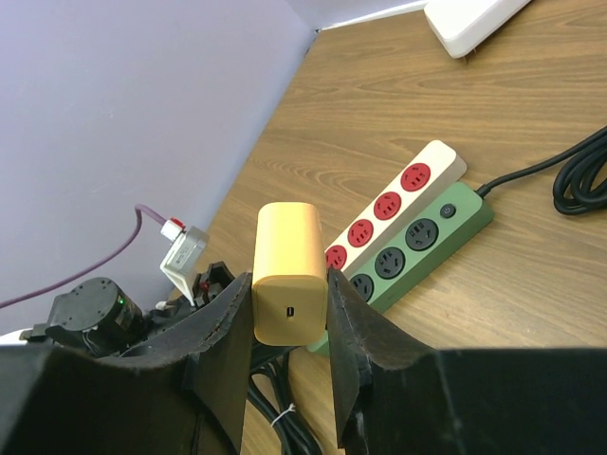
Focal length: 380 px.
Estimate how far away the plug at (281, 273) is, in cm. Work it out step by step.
Physical size ≈ 2.5 cm
Opposite edges: (252, 273), (325, 273)
Size in pixels = 325 - 252 = 73 px
Distance = focal length · physical size / size in pixels = 380 · 2.5 / 73 = 13.0 cm
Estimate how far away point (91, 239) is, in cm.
73.0
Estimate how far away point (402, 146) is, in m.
0.49
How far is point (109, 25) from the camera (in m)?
0.65
